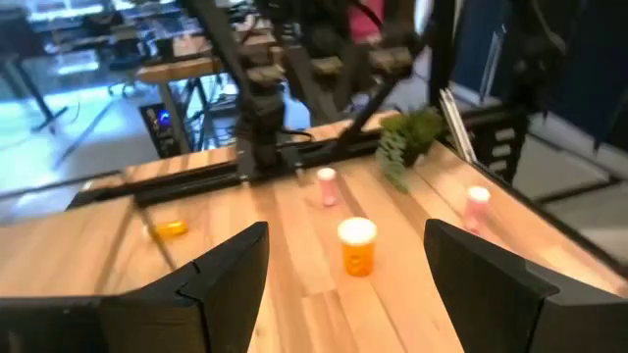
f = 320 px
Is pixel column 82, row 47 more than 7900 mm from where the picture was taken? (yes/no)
no

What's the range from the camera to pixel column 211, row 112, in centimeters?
286.8 cm

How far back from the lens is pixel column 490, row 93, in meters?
2.905 m

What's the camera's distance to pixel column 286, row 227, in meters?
0.507 m

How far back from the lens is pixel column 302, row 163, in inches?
25.1 in

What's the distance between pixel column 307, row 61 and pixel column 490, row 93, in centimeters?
312.9 cm

